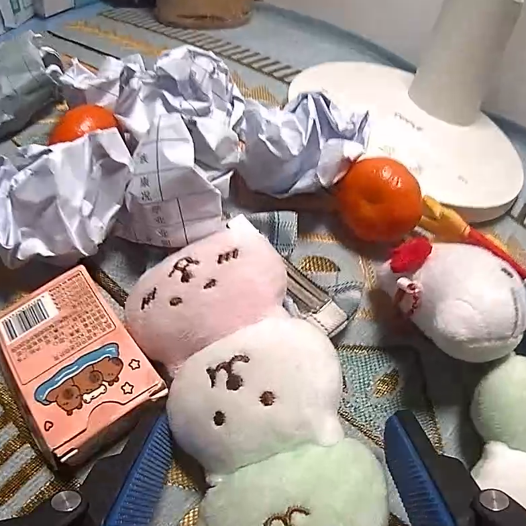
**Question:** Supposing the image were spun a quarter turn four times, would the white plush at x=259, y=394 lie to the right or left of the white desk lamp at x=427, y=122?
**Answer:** left

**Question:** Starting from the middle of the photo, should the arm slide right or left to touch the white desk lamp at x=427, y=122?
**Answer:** right

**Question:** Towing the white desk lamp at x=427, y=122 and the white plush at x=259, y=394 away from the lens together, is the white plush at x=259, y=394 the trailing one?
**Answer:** yes

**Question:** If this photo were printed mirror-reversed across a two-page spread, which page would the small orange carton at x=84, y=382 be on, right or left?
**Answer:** right

